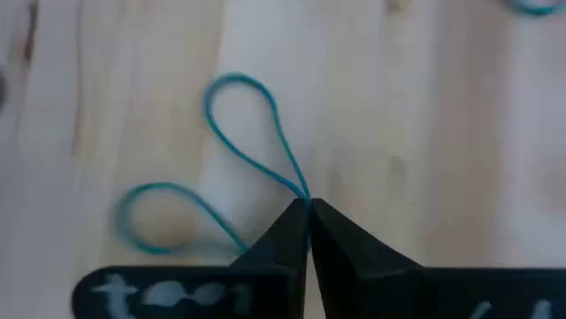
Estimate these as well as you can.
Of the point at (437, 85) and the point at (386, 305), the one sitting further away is the point at (437, 85).
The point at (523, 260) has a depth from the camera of 11.4 centimetres.
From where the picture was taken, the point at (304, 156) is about 11.7 centimetres away.
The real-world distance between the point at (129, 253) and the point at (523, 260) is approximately 15.7 centimetres.
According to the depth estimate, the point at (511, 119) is 12.1 centimetres from the camera.
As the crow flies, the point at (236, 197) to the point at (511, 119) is 12.1 centimetres.
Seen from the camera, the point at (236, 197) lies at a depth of 11.4 centimetres.
